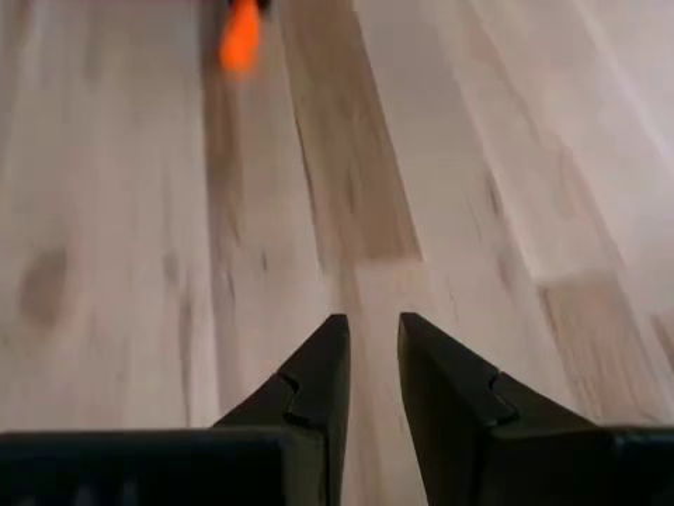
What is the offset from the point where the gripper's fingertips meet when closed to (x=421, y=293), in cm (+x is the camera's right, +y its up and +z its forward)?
(2.4, 0.2, 7.8)

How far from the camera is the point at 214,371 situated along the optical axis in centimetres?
16.8

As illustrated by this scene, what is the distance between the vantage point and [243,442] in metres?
0.04

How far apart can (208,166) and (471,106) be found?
0.13m

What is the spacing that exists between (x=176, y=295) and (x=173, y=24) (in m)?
0.16

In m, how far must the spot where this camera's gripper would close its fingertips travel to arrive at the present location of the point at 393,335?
0.07

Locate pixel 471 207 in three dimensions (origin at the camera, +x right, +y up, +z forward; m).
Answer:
(0.060, 0.021, 0.206)

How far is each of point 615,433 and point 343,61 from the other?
236mm

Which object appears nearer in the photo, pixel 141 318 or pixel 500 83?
pixel 141 318

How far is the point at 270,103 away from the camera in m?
0.23

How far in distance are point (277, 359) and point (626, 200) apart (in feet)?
0.58

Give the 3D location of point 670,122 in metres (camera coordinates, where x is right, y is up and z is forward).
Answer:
(0.174, 0.068, 0.236)

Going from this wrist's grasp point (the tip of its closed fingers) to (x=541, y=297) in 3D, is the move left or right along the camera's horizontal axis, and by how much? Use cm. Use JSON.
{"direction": "right", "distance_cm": 7.5}

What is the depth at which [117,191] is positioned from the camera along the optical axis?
0.20 metres

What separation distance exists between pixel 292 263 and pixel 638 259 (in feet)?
0.50

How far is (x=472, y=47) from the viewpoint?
25.1cm

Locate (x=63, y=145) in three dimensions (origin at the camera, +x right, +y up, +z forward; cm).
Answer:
(-12.5, 4.9, 20.7)

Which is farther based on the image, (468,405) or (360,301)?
(360,301)

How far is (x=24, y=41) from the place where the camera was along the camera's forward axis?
23.2 centimetres

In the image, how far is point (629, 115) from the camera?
0.776ft

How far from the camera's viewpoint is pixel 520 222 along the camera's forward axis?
0.671 ft

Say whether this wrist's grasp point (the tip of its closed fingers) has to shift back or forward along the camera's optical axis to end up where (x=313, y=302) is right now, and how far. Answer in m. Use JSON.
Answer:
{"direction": "forward", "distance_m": 0.073}

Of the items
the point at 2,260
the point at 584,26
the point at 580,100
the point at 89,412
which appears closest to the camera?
the point at 89,412

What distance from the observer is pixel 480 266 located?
19.4 cm

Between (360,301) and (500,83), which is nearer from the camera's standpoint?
(360,301)

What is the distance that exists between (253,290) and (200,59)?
13.1 centimetres

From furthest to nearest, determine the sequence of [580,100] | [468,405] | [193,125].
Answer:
[580,100], [193,125], [468,405]
